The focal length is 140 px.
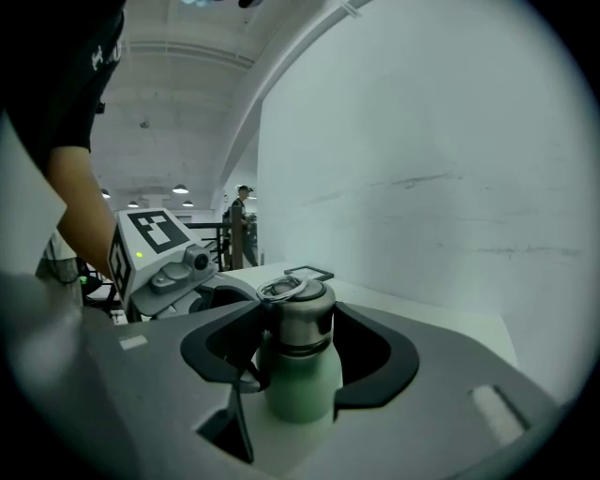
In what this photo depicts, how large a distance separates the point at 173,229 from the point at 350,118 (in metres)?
0.549

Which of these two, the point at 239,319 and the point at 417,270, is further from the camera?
the point at 417,270

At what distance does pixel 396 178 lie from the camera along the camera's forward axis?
30.0cm

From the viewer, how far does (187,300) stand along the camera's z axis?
101mm

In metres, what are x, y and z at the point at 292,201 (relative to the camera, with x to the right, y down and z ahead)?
(-0.041, -0.164, 0.665)

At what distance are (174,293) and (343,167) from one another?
49.4 centimetres

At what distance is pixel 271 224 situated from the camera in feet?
2.808

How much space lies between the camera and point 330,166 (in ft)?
1.527

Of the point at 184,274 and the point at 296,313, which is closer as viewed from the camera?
the point at 296,313

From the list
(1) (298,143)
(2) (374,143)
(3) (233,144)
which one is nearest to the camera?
(2) (374,143)

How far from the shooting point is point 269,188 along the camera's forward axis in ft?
2.814

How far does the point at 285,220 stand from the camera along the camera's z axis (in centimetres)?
72.1

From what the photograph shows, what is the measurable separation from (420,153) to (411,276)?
29.3cm

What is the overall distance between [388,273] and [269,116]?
47.86 inches

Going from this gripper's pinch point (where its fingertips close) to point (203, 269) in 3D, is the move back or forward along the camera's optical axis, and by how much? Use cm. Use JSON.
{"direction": "forward", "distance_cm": 2.6}

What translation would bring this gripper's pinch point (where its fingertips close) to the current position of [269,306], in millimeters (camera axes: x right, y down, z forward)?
(-13, -7, -22)

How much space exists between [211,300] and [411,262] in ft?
1.280

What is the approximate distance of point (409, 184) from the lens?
0.909 feet

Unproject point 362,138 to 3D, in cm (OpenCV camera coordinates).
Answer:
(18.5, -29.2, 35.7)

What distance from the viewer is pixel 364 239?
1.263ft

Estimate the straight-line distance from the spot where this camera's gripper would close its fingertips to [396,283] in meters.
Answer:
0.331

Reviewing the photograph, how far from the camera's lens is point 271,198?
0.845m

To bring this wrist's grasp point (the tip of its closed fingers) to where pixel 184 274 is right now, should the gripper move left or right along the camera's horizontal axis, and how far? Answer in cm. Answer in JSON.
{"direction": "left", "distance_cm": 10.2}

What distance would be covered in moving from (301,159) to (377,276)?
55.2 cm

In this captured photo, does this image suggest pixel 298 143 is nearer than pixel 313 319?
No

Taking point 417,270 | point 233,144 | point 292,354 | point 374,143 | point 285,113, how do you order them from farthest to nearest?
1. point 233,144
2. point 285,113
3. point 374,143
4. point 417,270
5. point 292,354

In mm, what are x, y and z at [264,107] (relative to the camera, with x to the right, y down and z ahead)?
(-308, -1101, 951)
